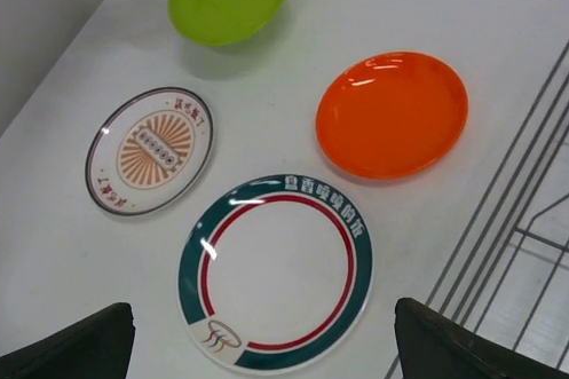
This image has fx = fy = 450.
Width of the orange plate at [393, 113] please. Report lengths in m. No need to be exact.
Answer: My estimate is 0.15 m.
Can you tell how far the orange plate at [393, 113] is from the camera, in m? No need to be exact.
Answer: I'd say 0.47 m.
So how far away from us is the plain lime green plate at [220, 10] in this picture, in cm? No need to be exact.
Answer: The plain lime green plate at [220, 10] sits about 55 cm away.
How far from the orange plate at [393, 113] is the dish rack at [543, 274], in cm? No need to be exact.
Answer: About 21 cm.
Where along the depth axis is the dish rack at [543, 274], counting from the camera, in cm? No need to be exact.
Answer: Approximately 37 cm.
